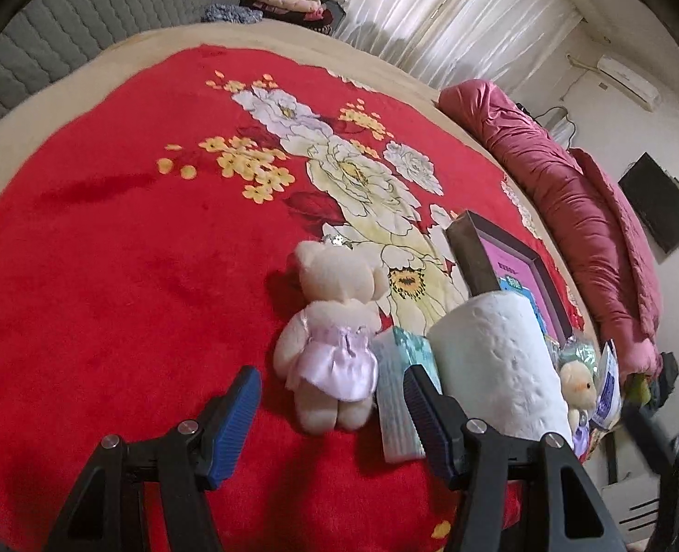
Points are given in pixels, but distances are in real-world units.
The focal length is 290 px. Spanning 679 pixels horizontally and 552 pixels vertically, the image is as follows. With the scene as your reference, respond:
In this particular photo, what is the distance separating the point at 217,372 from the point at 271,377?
0.096 ft

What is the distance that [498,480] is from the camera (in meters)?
0.048

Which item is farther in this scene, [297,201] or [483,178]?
[483,178]

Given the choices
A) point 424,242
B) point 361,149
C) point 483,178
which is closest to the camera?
point 424,242

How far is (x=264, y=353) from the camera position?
147mm

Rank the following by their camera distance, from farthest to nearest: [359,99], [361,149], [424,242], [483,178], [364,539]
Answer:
[483,178], [359,99], [361,149], [424,242], [364,539]

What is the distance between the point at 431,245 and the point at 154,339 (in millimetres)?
256

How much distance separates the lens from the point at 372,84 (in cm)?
67.9

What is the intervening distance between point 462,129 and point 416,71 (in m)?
1.888

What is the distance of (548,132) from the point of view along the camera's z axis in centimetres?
98.9

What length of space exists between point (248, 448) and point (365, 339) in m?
0.085

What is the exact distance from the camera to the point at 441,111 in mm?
999

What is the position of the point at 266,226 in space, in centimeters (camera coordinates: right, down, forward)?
(-5.2, -3.6, 19.8)

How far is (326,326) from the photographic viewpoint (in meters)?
0.145

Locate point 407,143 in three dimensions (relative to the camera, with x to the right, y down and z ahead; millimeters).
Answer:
(118, -234, 452)

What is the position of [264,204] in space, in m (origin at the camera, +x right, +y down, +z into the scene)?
(-0.058, -0.055, 0.210)

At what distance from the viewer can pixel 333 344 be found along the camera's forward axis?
140 millimetres

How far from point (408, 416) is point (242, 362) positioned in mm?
91

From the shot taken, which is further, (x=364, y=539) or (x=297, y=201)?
(x=297, y=201)

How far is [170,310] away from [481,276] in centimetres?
27.6

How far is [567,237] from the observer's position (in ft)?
2.248

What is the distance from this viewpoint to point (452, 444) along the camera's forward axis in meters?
0.066

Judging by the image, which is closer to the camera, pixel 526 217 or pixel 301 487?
pixel 301 487
